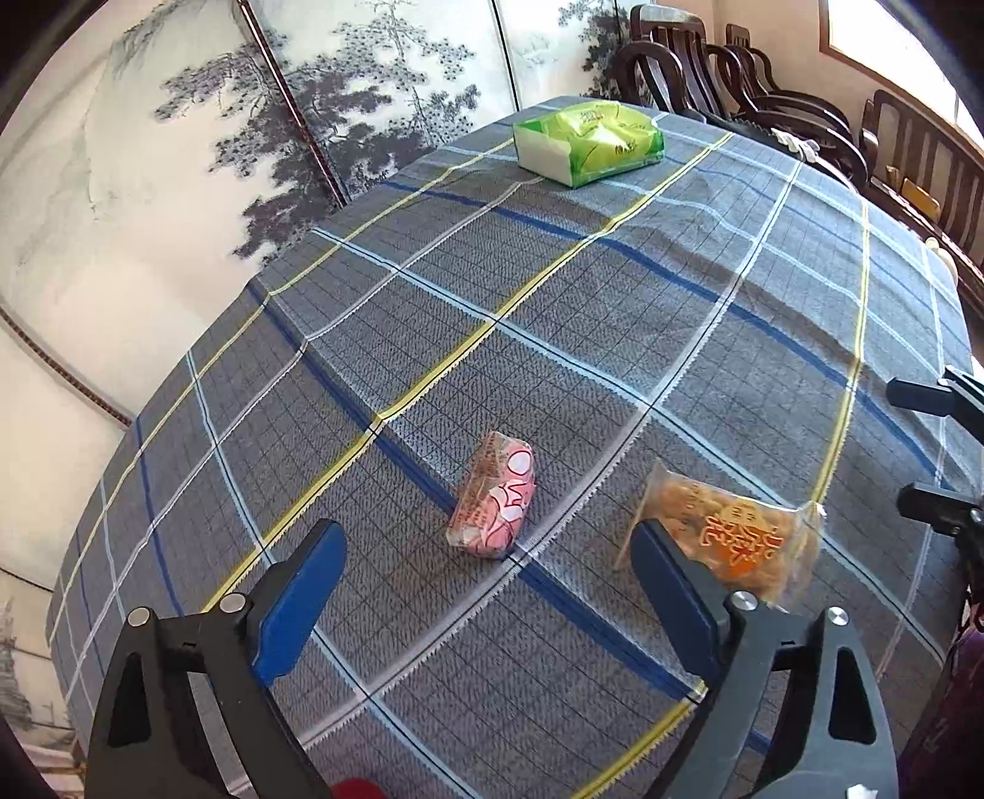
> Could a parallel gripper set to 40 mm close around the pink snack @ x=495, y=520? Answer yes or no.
yes
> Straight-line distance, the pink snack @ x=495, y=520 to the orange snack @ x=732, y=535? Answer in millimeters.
103 mm
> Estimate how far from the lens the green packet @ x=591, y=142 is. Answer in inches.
10.5 in
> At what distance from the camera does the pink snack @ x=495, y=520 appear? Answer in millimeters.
147 mm
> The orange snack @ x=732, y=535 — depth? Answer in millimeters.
132 mm
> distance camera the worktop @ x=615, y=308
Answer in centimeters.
22.5 cm
